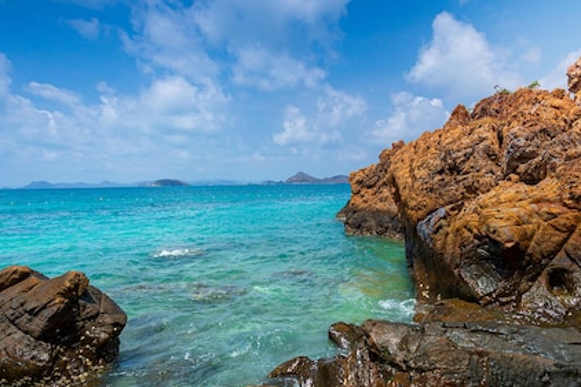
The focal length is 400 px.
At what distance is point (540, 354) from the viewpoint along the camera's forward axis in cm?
695

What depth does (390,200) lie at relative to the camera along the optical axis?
3738 cm

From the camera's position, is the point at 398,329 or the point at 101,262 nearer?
the point at 398,329

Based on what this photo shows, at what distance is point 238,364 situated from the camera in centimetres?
1114

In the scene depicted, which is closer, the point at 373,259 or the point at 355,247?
the point at 373,259

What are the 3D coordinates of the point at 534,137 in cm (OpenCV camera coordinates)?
(965, -222, 1516)

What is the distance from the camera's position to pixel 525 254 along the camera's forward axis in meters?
11.6

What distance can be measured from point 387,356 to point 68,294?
8.07 metres

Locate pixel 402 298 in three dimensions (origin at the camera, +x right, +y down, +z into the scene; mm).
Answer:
(4515, 4154, 15900)

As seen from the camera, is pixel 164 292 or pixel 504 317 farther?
pixel 164 292

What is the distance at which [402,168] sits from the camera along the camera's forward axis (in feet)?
70.9

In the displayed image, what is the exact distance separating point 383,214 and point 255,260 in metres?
15.4

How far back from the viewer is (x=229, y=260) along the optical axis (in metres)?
25.1

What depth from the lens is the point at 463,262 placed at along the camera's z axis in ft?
41.0

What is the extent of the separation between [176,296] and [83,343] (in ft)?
21.8

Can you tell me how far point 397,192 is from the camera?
72.0 ft

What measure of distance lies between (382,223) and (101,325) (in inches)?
1080

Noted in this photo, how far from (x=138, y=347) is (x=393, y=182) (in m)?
15.5

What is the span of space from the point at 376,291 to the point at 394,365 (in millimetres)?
10118

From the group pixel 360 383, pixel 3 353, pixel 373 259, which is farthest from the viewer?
pixel 373 259

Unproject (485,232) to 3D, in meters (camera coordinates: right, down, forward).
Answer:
(6.00, 1.18, 12.00)

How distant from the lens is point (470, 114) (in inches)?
1209

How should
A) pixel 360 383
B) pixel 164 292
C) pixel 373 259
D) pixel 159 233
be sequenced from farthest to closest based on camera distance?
pixel 159 233 > pixel 373 259 > pixel 164 292 > pixel 360 383
